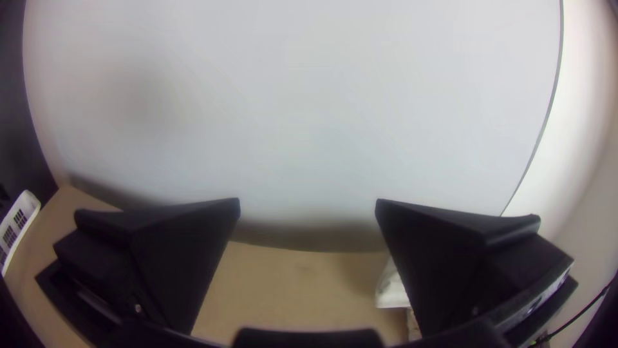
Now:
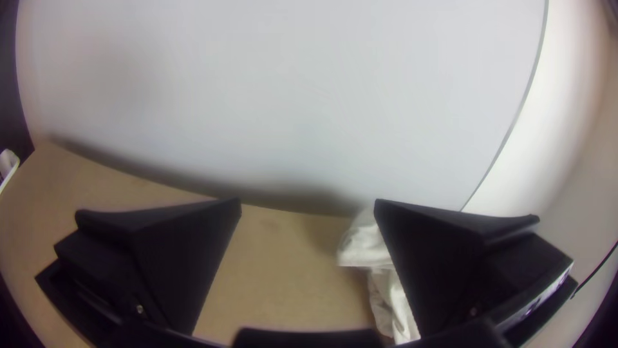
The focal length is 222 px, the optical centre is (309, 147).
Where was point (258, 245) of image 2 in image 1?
[293, 292]
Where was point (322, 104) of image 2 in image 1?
[349, 137]
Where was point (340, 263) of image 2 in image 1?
[378, 305]
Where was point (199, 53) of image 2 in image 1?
[209, 95]
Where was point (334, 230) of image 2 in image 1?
[371, 268]
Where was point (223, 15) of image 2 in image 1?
[227, 52]
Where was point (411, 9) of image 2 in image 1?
[432, 20]
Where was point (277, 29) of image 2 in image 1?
[289, 61]
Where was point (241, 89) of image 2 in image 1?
[260, 130]
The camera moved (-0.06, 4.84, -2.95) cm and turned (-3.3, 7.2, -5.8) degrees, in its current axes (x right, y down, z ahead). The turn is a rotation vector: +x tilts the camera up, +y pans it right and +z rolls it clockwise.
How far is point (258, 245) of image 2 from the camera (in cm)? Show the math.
Same point in image 1: (293, 292)
Lens distortion: too large to triangulate
Depth by eye ≈ 34.0 cm
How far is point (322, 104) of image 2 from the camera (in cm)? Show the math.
Same point in image 1: (349, 137)
Lens distortion: small
With the camera's turn undone = (349, 137) rotated by (3.3, -7.2, 5.8) degrees = (322, 127)
Shift in y = 127 - 104 = 23 px
Pixels from centre = 127 - 147 = -20 px
Depth = (focal length · move down - pixels from centre · move ahead) / shift = (222 · 4.84 - (-20) · (-2.95)) / 23 = (1074.48 - 59) / 23 = 1015.48 / 23 = 44.2 cm
